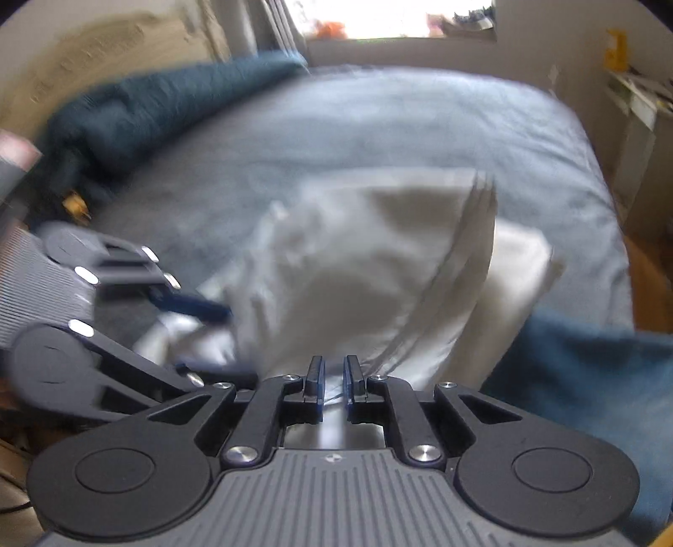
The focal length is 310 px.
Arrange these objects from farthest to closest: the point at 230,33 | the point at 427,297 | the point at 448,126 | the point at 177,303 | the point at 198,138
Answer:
the point at 230,33 → the point at 198,138 → the point at 448,126 → the point at 177,303 → the point at 427,297

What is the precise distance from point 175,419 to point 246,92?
157.6 cm

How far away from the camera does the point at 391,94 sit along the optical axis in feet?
3.139

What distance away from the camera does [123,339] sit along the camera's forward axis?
484 millimetres

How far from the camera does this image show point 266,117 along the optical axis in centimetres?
99.9

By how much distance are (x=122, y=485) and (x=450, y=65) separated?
216.5cm

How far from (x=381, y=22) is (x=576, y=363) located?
2532mm

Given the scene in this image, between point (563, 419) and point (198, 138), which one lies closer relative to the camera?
point (563, 419)

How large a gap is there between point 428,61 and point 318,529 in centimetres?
217.7

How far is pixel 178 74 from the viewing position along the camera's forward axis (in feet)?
3.513

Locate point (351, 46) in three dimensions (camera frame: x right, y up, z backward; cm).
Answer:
(9.0, 164.6, -166.7)

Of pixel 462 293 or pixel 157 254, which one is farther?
pixel 157 254

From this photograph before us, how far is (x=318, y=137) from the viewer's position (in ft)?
2.628

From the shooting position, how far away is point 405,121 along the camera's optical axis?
79.3cm

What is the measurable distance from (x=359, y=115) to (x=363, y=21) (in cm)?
173.6

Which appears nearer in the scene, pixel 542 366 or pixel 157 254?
pixel 542 366

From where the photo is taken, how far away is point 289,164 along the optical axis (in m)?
0.730

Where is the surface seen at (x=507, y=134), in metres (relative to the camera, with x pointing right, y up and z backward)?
(0.468, 0.427, -0.697)

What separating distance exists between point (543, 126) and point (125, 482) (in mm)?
1095

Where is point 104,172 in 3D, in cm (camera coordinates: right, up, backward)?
(-94.0, 46.7, -93.3)

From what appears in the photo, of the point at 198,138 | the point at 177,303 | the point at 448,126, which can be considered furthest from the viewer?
the point at 198,138

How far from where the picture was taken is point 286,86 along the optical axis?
4.086ft

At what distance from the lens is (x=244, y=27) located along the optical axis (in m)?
1.531
